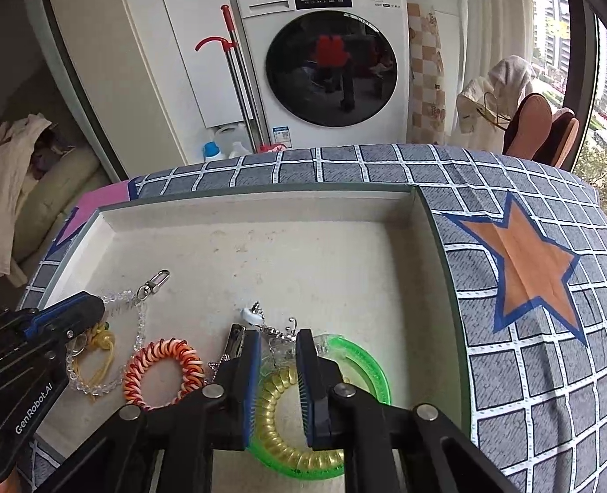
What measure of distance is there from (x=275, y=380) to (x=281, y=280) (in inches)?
2.73

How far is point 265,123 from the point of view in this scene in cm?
103.9

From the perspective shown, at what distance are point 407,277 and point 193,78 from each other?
3.668 feet

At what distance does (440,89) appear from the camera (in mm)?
931

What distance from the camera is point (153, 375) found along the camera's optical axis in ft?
0.43

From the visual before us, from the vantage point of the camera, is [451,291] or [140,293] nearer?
[451,291]

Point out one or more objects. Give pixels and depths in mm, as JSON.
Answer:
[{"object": "tray", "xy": [434, 252], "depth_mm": 147}]

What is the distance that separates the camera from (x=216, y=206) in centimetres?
20.6

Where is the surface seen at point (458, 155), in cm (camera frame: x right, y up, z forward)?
(17.4, 10.4, 25.9)

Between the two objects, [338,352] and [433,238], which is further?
[433,238]

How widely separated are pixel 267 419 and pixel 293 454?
22mm

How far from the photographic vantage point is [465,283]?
164 millimetres

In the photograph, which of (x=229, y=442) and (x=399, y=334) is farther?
(x=399, y=334)

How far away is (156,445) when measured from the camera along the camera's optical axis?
5.4cm

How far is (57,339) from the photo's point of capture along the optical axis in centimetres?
9.7

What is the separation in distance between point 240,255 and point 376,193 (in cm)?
10.6

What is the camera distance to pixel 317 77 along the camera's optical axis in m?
0.89

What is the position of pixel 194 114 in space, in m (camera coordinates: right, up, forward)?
(-0.421, 0.545, 0.951)
